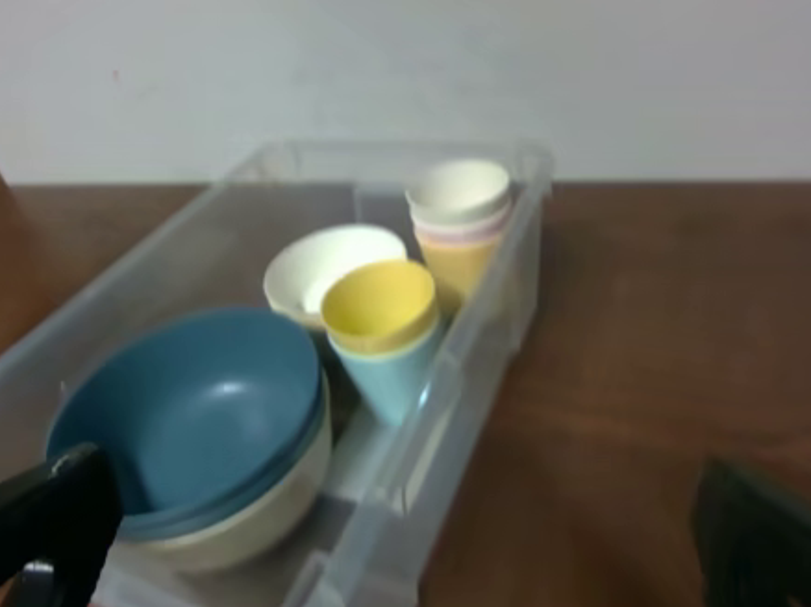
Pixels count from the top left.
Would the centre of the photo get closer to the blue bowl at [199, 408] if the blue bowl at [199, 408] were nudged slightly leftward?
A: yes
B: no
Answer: B: no
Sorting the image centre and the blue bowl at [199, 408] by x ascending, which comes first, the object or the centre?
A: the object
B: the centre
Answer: A: the object
